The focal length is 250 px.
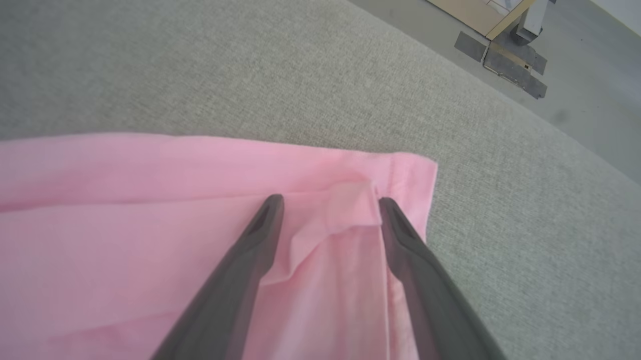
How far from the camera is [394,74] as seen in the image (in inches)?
5.72

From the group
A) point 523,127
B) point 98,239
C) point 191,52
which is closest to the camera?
point 98,239

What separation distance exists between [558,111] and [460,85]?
0.703 m

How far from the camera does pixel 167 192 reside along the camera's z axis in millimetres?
116

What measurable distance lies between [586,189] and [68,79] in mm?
295

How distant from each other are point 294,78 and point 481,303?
149 millimetres

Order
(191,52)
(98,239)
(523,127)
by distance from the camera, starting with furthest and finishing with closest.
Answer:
1. (523,127)
2. (191,52)
3. (98,239)

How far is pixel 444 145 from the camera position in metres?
0.138

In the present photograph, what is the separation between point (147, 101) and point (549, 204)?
223 millimetres

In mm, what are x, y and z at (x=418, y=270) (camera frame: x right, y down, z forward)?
(30, 29, 77)

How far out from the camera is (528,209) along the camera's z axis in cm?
13.7

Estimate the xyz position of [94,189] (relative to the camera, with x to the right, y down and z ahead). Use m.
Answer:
(-0.101, 0.005, 0.108)

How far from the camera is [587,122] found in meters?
0.603

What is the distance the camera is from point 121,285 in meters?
0.101

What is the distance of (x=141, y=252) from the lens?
0.349 feet

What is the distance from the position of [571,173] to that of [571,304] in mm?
78

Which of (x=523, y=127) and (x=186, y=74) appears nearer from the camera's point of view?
(x=186, y=74)

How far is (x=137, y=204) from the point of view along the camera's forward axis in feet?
0.363

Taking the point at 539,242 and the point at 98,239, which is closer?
the point at 98,239

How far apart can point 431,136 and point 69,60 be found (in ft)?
0.623

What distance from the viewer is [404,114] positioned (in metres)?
0.139

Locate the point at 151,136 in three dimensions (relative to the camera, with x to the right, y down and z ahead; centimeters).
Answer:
(-7.8, -1.9, 11.3)
